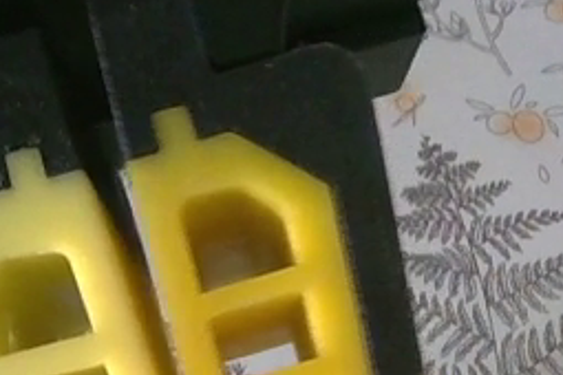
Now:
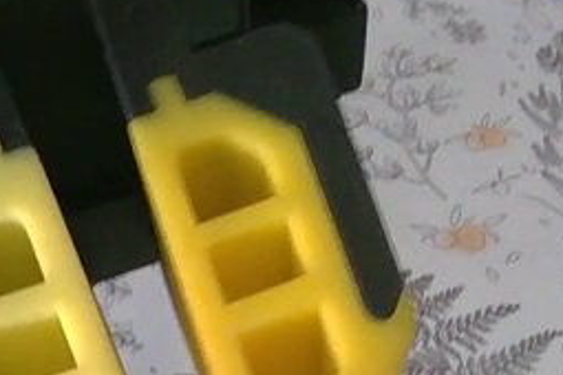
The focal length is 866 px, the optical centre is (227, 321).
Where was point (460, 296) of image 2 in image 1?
[504, 193]
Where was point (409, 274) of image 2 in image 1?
[454, 157]
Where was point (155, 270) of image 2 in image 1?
hidden
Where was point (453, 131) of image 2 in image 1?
out of view
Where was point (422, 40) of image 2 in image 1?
out of view
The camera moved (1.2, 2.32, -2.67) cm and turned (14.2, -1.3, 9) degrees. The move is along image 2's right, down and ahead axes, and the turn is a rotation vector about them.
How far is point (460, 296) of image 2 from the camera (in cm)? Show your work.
In image 1: (504, 193)
Lens distortion: small
Corrected for the turn = (504, 193) rotated by (-14.2, 1.3, -9) degrees = (516, 365)
Parallax in y = 365 - 296 = 69 px
Pixels from centre = 365 - 321 = 44 px
Depth = (focal length · move down - pixels from centre · move ahead) / parallax = (866 · 2.32 - 44 · (-2.67)) / 69 = (2009.12 - (-117.48)) / 69 = 2126.6 / 69 = 30.8 cm
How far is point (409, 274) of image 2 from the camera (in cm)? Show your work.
In image 1: (454, 157)
Lens distortion: small
Corrected for the turn = (454, 157) rotated by (-14.2, 1.3, -9) degrees = (459, 338)
Parallax in y = 338 - 274 = 64 px
Pixels from centre = 338 - 321 = 17 px
Depth = (focal length · move down - pixels from centre · move ahead) / parallax = (866 · 2.32 - 17 · (-2.67)) / 64 = (2009.12 - (-45.39)) / 64 = 2054.51 / 64 = 32.1 cm
